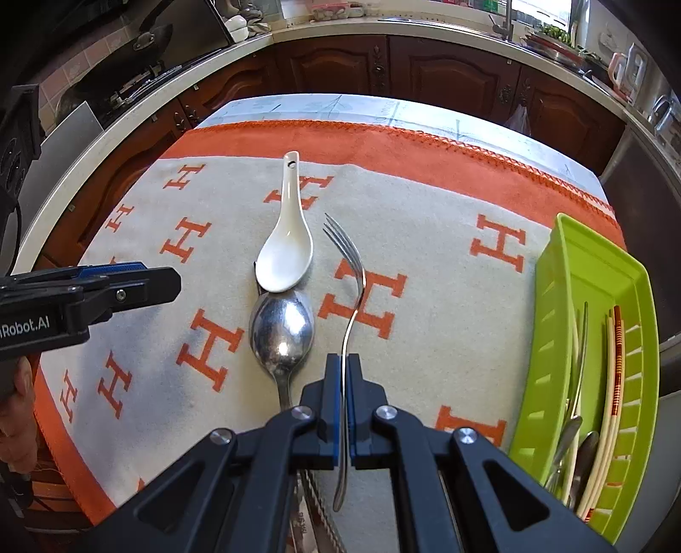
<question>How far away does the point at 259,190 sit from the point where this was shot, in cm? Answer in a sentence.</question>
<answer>The depth of the point at 259,190 is 22 cm.</answer>
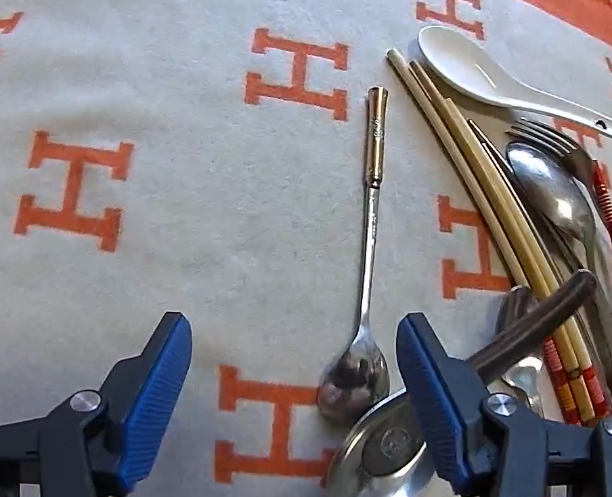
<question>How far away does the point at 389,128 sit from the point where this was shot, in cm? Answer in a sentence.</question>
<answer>The depth of the point at 389,128 is 18 cm.</answer>
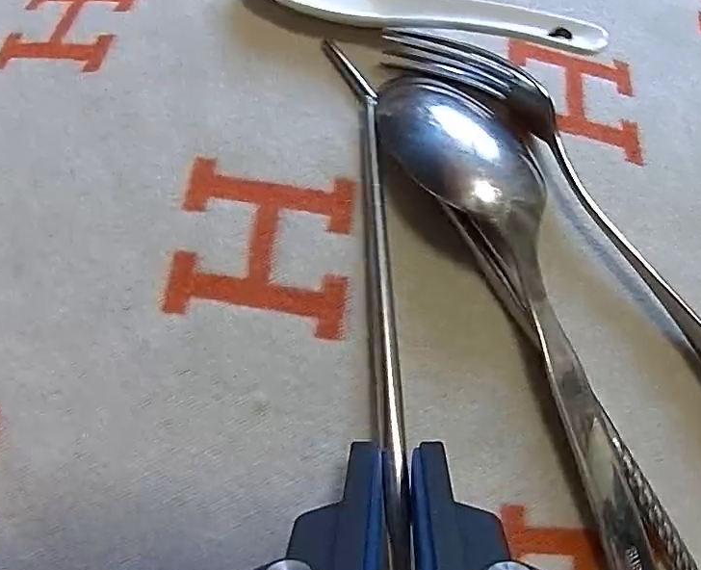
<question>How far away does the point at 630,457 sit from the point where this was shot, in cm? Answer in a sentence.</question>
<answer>The depth of the point at 630,457 is 13 cm.</answer>
